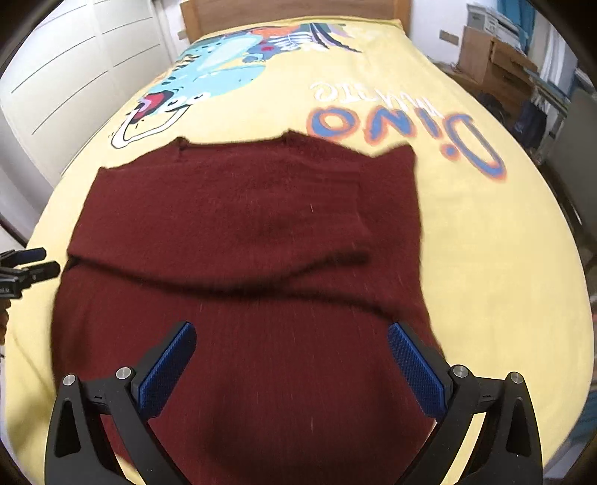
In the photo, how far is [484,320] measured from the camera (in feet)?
0.520

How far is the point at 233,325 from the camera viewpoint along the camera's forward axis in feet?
0.587

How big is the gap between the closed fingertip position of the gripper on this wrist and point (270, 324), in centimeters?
5.5

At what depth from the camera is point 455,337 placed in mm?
158

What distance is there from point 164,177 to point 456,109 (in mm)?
616

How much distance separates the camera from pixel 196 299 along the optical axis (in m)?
0.192

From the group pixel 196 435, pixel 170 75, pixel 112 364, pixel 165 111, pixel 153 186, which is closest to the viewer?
pixel 196 435

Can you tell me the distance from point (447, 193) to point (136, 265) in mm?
361

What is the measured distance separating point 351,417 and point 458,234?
8.00 inches

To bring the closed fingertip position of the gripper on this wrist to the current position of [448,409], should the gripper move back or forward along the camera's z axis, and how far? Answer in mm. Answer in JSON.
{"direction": "back", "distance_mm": 81}

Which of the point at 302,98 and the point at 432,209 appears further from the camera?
the point at 302,98

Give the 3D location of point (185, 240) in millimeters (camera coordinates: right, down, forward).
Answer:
(-110, -15, 214)

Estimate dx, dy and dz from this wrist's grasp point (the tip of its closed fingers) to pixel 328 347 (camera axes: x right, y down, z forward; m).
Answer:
(0.024, 0.033, 0.035)

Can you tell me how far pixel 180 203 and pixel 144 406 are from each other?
229 mm

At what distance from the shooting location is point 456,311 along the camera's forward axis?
0.168 metres

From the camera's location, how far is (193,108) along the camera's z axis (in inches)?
15.91

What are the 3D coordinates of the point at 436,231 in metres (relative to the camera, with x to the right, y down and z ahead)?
(0.146, -0.025, 0.205)

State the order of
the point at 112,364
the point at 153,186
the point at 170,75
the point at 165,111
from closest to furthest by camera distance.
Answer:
1. the point at 112,364
2. the point at 153,186
3. the point at 165,111
4. the point at 170,75

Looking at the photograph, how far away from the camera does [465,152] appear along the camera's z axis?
0.261 m

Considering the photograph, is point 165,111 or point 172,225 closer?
point 172,225

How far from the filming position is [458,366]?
66 millimetres

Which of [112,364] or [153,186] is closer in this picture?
[112,364]

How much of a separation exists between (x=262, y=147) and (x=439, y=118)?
34.7cm

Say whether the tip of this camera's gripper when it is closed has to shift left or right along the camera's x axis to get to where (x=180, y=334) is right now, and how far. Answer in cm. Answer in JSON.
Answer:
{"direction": "left", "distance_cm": 5.4}

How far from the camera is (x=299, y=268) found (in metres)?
0.187

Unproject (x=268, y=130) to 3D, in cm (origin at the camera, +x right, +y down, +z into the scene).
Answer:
(-4.0, -18.6, 30.5)

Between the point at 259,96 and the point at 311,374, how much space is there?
479 millimetres
